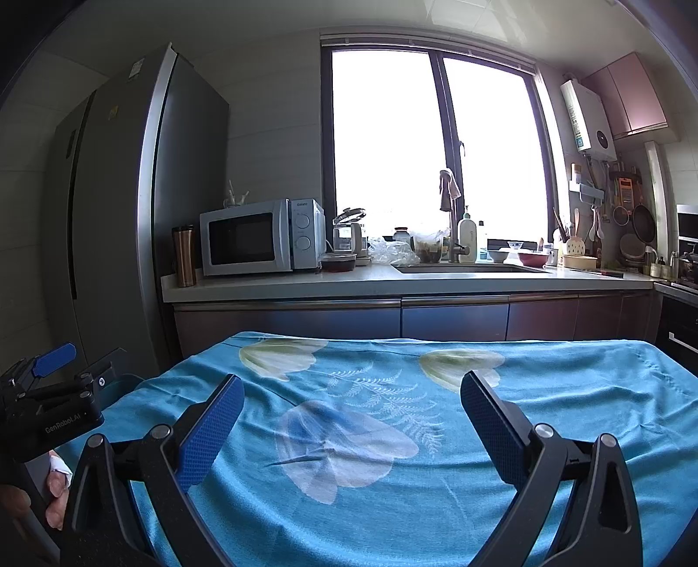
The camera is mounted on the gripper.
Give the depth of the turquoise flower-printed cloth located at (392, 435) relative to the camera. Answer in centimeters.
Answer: 24.8 centimeters
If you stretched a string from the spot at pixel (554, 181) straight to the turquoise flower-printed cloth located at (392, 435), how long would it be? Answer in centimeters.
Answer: 182.3 centimeters
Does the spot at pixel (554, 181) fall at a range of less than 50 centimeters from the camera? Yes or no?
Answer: no
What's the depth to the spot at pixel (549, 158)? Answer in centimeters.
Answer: 118.6 centimeters
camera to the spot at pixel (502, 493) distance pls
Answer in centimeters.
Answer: 15.1 centimeters
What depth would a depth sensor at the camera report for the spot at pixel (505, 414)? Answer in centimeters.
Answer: 7.3 centimeters
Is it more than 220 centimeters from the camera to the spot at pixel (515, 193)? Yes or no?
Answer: no
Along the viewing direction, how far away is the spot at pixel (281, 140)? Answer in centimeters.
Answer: 113.8 centimeters
